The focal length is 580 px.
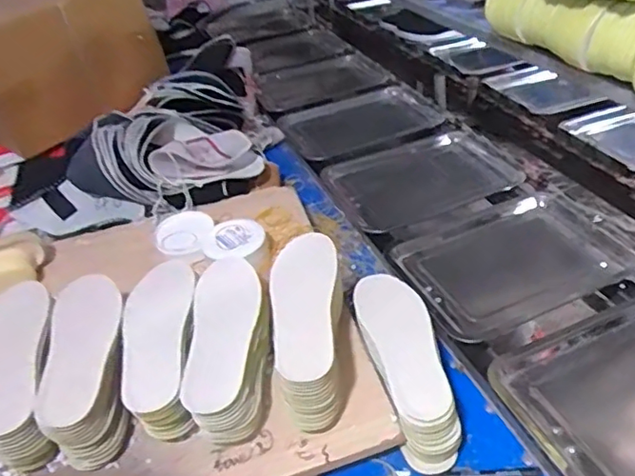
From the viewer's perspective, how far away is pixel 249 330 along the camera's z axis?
72.4cm

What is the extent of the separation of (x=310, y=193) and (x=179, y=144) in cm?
29.2

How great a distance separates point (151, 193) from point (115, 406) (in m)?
0.513

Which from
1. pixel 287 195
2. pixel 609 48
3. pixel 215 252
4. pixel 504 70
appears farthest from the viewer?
pixel 504 70

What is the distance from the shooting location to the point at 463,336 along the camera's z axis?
0.810 m

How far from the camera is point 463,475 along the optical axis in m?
0.676

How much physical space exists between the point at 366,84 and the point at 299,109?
0.677ft

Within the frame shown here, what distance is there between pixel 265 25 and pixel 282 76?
52.3 cm

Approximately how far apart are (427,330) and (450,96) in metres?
0.964

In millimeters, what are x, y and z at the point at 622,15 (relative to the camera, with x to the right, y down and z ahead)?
(329, -240, 607)

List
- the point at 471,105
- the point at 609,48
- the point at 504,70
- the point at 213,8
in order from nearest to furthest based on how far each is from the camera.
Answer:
1. the point at 609,48
2. the point at 471,105
3. the point at 504,70
4. the point at 213,8

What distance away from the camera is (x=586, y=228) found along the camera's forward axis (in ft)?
3.152

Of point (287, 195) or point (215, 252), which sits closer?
point (215, 252)

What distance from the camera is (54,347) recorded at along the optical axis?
2.382ft

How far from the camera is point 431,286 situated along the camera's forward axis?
36.03 inches

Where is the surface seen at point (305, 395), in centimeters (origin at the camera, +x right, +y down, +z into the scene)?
(-1.3, 18.0, 65.6)

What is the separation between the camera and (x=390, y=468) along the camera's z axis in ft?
2.321

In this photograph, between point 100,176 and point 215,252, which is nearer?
point 215,252

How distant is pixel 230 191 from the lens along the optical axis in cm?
116.9

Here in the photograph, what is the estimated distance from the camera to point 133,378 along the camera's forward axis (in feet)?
2.315

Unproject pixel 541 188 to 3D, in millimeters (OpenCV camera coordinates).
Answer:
(446, -98, 1119)

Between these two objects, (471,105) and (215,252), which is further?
(471,105)

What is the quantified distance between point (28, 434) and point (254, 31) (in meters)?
1.867
